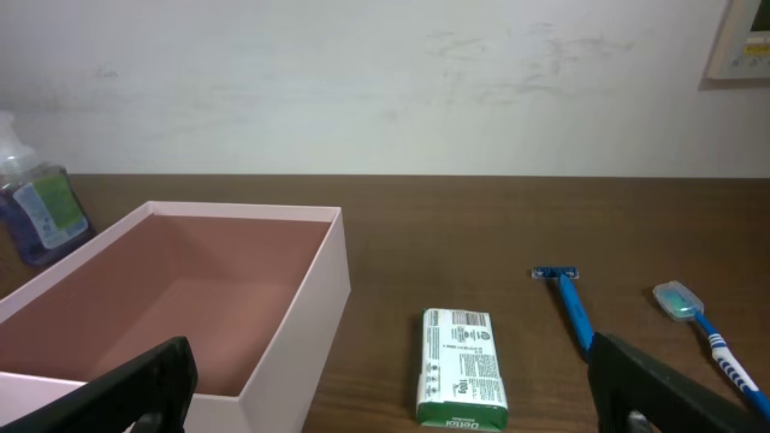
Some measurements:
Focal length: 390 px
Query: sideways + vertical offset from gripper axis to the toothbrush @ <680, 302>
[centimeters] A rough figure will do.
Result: Right: 25cm and down: 13cm.
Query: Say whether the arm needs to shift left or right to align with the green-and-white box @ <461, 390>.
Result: Right.
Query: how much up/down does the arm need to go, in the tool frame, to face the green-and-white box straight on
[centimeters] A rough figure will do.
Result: Down: 13cm.
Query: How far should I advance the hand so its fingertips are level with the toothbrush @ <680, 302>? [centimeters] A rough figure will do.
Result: Approximately 20cm.
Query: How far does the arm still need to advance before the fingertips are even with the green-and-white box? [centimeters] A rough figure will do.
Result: Approximately 11cm.
